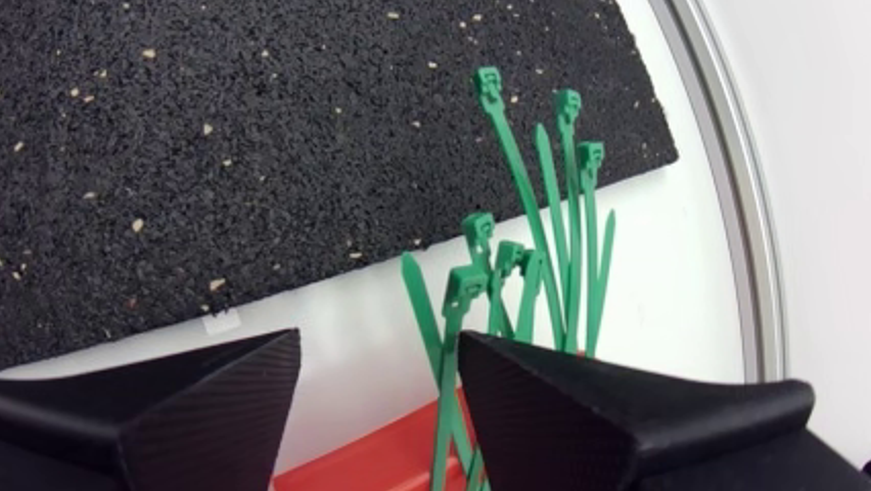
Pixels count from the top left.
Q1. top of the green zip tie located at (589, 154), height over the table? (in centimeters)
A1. Approx. 9.8cm.

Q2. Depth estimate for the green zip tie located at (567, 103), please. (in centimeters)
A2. Approx. 13.9cm.

